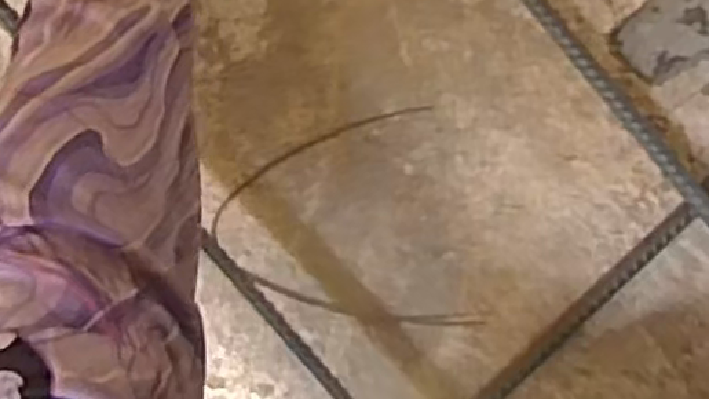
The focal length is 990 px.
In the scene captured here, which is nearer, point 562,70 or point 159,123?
point 159,123

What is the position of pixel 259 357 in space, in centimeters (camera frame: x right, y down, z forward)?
(-4.7, 7.9, 49.3)

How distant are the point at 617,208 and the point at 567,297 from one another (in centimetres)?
5.3

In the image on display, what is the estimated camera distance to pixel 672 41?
0.52m

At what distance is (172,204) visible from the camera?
383mm

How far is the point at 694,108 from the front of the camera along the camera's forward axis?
20.43 inches

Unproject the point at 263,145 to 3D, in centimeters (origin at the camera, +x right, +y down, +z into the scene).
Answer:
(-4.6, -2.7, 49.8)

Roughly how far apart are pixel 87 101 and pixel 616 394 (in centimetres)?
30.9

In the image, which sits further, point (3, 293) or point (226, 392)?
point (226, 392)

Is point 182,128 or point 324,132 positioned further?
point 324,132

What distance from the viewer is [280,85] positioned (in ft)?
1.64

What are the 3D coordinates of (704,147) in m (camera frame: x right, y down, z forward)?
(0.182, -0.027, 0.520)

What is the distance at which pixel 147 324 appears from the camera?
0.34m

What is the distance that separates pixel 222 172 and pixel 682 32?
25.0 cm

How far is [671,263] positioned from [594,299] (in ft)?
0.15

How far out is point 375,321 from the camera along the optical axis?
1.642ft

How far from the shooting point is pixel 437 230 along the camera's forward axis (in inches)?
19.87

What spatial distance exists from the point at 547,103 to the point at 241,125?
15.6cm

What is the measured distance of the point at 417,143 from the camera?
507 mm

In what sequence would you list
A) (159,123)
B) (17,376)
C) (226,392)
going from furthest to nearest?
(226,392) > (159,123) > (17,376)

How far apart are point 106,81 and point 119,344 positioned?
10.5 centimetres

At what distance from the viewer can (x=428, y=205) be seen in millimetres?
505

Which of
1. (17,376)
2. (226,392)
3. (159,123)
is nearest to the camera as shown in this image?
(17,376)
